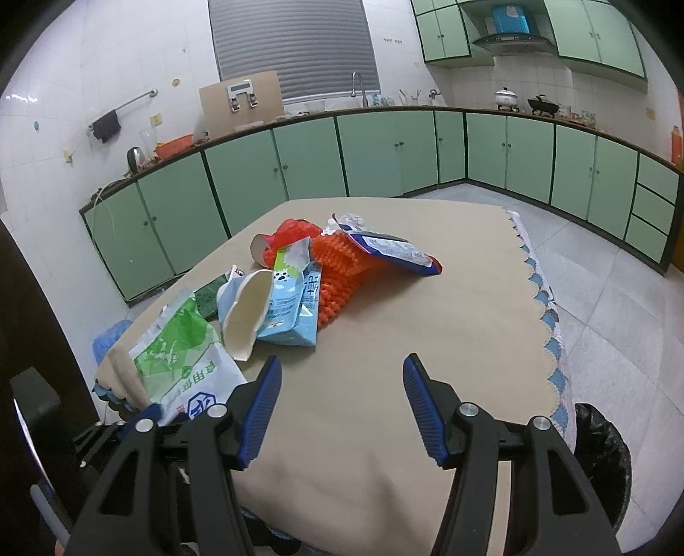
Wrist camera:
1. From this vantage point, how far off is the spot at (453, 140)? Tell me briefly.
Looks like 1.99 m.
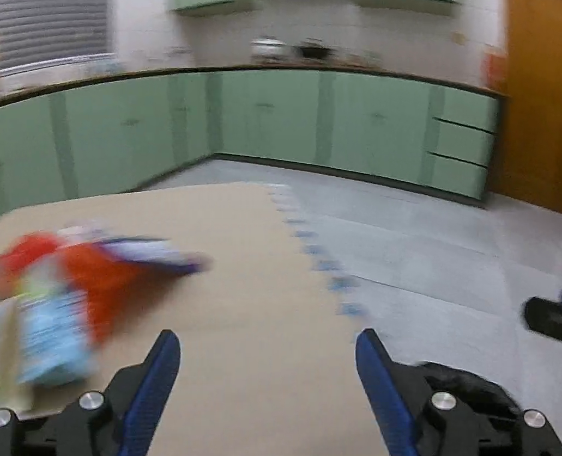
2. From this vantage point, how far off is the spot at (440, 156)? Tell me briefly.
Looks like 2.00 m.
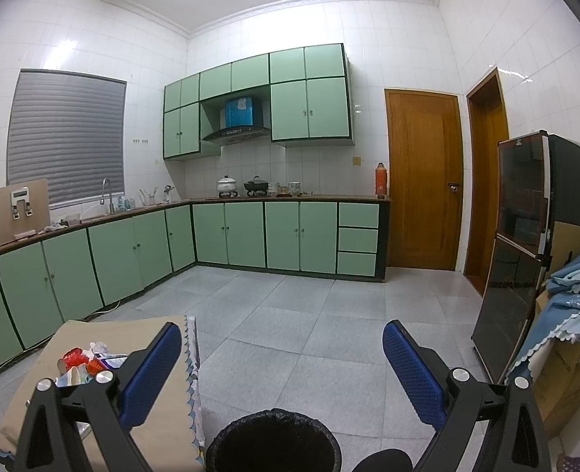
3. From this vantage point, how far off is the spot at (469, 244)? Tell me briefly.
Looks like 2.30 m.
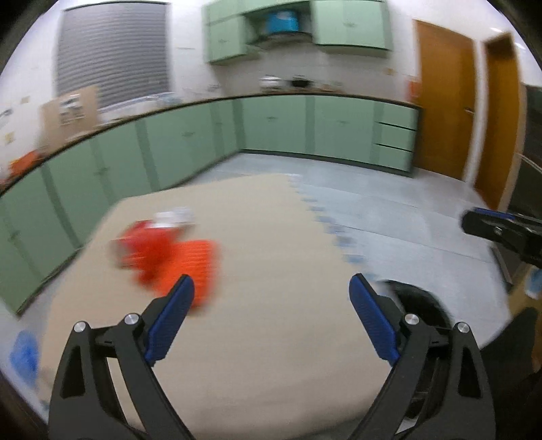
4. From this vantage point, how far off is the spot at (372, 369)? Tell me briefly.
Looks like 0.16 m.
